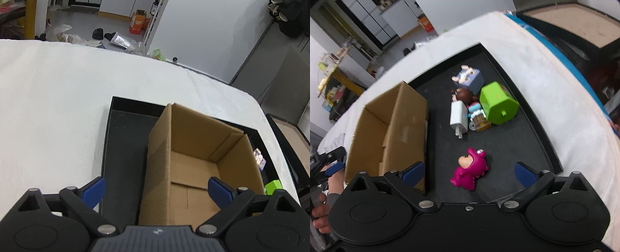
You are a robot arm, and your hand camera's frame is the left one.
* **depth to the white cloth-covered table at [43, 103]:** 305 millimeters.
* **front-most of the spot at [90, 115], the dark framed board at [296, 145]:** The spot at [90, 115].
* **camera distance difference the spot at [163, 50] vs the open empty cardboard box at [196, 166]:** 1149 millimeters.
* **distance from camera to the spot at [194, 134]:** 290 millimeters.
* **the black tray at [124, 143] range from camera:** 308 millimeters.
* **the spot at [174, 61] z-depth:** 1522 millimeters.
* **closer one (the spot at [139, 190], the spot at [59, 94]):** The spot at [139, 190].
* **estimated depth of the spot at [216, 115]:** 476 millimeters.
